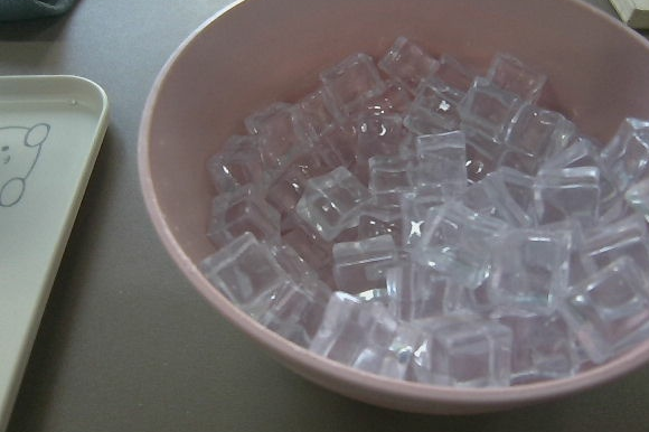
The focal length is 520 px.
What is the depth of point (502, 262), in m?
0.171
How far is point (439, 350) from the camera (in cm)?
15.3
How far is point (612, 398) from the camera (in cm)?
21.7
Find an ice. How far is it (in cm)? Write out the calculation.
Position in the image: (463, 351)
Opposite edges: (419, 347), (510, 353)
Span in pixels = sqrt((510 - 419)^2 + (353 - 347)^2) = 91 px
True span: about 2.6 cm
Distance from the camera = focal length * true span / span in pixels = 520 * 2.6 / 91 = 14.9 cm
